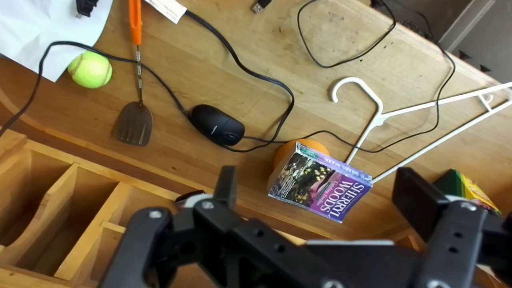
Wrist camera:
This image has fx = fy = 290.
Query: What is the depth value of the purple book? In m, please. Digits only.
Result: 0.545
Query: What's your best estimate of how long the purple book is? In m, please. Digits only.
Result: 0.172
